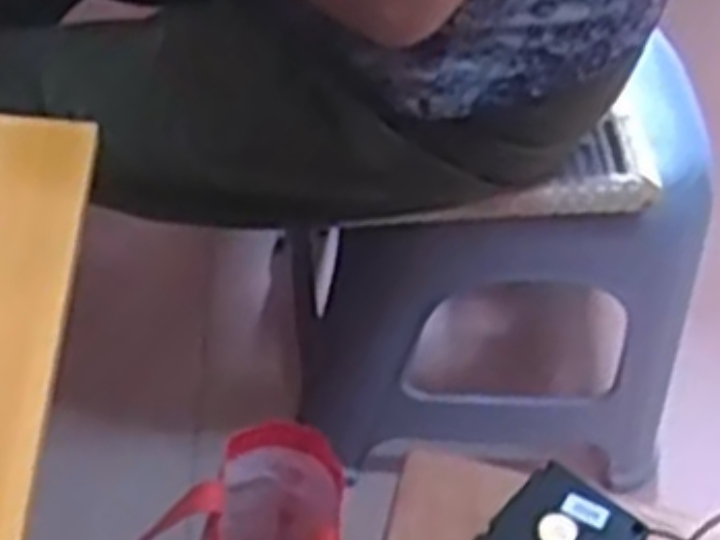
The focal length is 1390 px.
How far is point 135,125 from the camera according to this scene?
2.910 ft

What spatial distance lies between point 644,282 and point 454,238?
139mm

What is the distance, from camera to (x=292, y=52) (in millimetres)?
863

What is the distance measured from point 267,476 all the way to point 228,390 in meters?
0.428

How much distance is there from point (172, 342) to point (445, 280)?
15.14 inches

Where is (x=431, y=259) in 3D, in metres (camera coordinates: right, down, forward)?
(0.052, -0.007, 1.025)

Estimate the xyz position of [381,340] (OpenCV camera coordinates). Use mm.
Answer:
(17, 55, 1087)

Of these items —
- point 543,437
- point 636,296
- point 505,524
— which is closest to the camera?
point 505,524

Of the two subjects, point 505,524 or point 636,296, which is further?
point 636,296

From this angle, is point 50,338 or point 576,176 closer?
point 50,338

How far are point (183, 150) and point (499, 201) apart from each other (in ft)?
0.704

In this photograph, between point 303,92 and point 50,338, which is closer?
point 50,338

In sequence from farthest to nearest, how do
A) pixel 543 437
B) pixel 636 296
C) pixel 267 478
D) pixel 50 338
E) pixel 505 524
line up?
pixel 543 437, pixel 636 296, pixel 267 478, pixel 505 524, pixel 50 338

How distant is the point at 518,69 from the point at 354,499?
1.466 feet

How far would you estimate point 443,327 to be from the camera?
1.269 meters

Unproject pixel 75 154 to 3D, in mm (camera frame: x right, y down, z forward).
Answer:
(-136, -56, 658)

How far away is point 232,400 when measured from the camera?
1.348 meters

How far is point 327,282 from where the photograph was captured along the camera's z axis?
1.070 meters

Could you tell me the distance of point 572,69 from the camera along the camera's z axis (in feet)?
2.702

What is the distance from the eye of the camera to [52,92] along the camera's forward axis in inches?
35.41

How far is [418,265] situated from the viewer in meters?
1.032

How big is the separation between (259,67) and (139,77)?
0.251ft

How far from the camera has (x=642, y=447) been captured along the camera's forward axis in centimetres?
113.2
